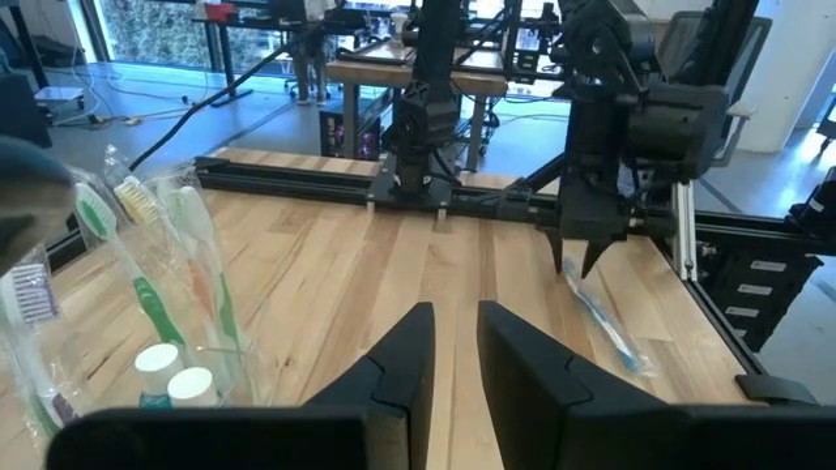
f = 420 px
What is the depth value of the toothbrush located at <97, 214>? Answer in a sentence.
The camera sees the toothbrush located at <97, 214> at a depth of 0.230 meters.
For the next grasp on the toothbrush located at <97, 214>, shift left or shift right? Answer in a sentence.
To reach the toothbrush located at <97, 214>, the hand has to go left.
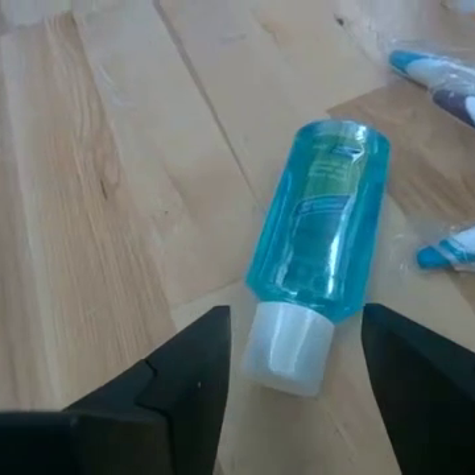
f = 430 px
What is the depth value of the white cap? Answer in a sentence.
The camera sees the white cap at a depth of 0.113 meters.
